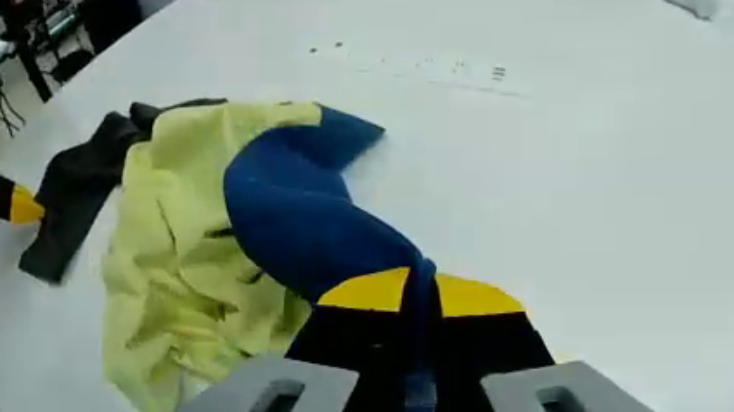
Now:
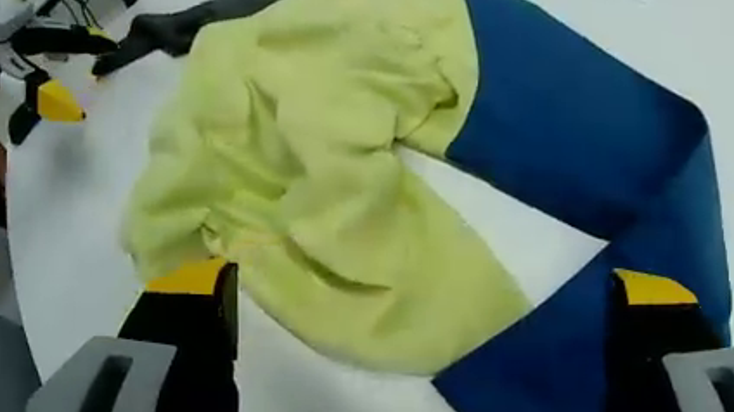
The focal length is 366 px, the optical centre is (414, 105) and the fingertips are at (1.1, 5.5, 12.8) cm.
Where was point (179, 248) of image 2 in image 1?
[159, 372]
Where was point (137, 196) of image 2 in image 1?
[111, 332]
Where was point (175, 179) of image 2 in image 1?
[139, 316]
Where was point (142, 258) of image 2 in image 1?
[139, 391]
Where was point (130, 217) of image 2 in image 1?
[110, 352]
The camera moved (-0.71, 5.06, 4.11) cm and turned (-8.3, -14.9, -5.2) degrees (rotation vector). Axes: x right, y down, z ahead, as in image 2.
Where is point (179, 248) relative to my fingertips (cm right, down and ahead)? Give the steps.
In image 1: (159, 372)
Lens distortion: too large to triangulate
Depth by eye ~ 15.1 cm
Right of the camera ~ -12.2 cm
Down from the camera ~ 7.4 cm
From the fingertips = (right, down, depth) - fingertips = (-12.2, 7.4, 15.1) - (1.1, 5.5, 12.8) = (-13.3, 1.9, 2.3) cm
Would the fingertips close on that exact spot? no
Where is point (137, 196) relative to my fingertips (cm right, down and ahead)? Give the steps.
In image 1: (111, 332)
Lens distortion: too large to triangulate
Depth by eye ~ 15.1 cm
Right of the camera ~ -14.9 cm
Down from the camera ~ 4.9 cm
From the fingertips = (right, down, depth) - fingertips = (-14.9, 4.9, 15.1) - (1.1, 5.5, 12.8) = (-16.0, -0.6, 2.3) cm
Would the fingertips close on that exact spot? no
